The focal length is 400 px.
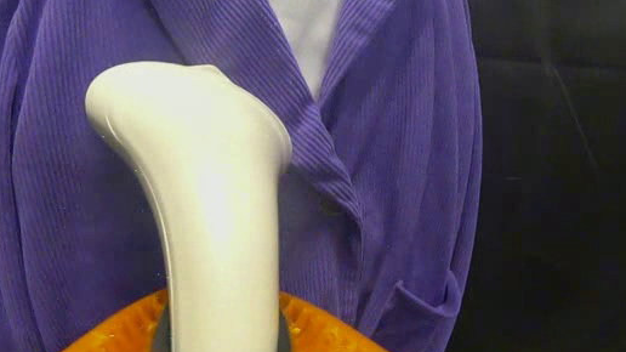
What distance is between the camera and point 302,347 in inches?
4.18

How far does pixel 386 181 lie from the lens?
268 mm

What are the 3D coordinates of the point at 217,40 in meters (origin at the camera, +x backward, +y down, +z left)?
(-0.184, -0.078, 0.046)

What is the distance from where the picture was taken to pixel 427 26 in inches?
10.53

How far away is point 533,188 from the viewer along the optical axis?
2.136ft

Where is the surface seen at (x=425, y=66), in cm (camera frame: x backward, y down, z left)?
(-26.9, -8.6, -8.4)

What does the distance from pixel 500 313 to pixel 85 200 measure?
2.524ft

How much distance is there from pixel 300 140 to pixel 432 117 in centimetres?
11.8

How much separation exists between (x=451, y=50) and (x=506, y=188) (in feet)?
1.637

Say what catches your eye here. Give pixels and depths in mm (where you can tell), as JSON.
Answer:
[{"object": "purple corduroy jacket", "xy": [66, 130], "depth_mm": 177}, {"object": "white garment steamer", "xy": [211, 203]}]

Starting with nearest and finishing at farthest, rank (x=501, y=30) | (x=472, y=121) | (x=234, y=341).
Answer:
(x=234, y=341), (x=472, y=121), (x=501, y=30)

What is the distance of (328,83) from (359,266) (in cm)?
13.9

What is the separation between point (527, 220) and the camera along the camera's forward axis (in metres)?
0.660

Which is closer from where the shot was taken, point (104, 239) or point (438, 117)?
point (104, 239)

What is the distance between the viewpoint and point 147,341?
101 millimetres

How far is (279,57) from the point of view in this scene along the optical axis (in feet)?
0.640

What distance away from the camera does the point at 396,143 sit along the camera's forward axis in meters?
0.268

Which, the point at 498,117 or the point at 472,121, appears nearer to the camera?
the point at 472,121
